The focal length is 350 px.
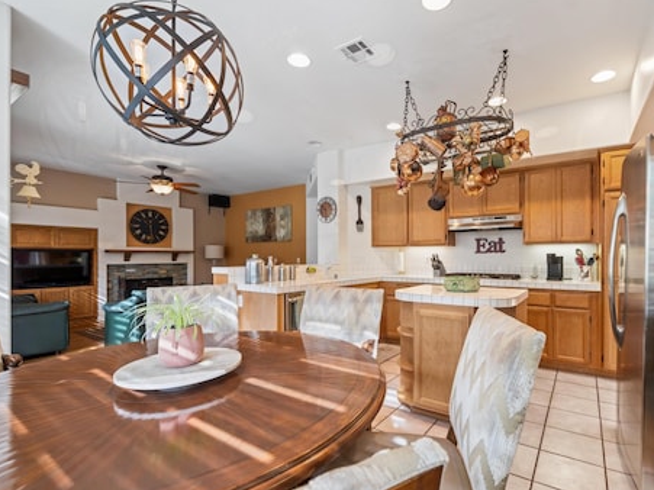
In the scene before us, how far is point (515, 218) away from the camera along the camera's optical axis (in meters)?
3.78

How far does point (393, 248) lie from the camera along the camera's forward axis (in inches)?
204

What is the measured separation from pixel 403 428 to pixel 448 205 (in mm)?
2898

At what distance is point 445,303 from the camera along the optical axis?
2.28 meters

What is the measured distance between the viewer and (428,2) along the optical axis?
2061 millimetres

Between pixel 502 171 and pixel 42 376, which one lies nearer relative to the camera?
pixel 42 376

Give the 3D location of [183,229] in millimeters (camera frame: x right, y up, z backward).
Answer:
(-3102, 320, -8353)

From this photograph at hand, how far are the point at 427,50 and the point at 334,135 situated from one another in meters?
2.03

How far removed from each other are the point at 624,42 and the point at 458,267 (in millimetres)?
2911

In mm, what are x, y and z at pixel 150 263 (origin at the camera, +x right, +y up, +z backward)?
(-3617, -405, -7943)

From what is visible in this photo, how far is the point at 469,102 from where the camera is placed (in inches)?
132

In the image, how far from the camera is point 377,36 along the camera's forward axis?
2.45 meters

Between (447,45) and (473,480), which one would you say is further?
(447,45)

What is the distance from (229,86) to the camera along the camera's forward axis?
11.4ft

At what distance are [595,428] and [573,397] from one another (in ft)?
1.83

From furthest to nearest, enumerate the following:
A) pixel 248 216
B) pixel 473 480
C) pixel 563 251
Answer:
pixel 248 216 → pixel 563 251 → pixel 473 480

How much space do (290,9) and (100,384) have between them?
7.35 ft

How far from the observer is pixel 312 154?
17.6ft

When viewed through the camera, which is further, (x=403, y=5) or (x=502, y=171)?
(x=502, y=171)

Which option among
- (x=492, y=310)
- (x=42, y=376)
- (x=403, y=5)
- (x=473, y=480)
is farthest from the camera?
(x=403, y=5)

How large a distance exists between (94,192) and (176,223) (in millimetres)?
1510

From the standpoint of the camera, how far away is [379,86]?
3.14 m

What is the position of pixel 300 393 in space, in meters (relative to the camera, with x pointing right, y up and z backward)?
(-0.07, -0.48, -1.12)
